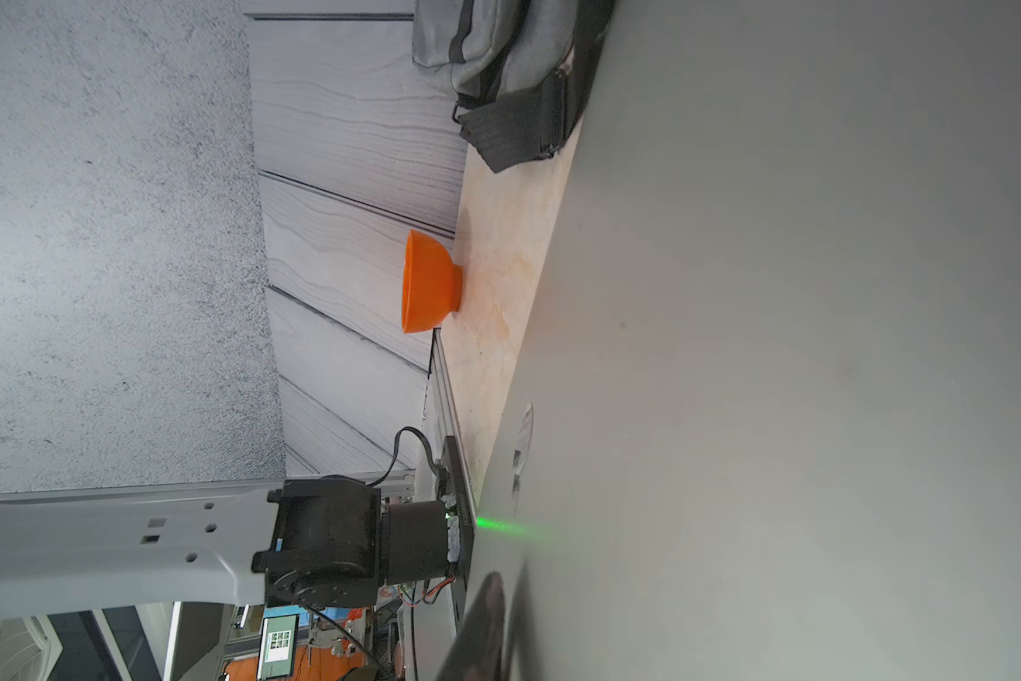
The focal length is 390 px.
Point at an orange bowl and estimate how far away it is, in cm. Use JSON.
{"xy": [426, 281], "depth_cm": 41.7}
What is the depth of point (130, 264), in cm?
44.8
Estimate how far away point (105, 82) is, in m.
0.380
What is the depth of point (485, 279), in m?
0.338
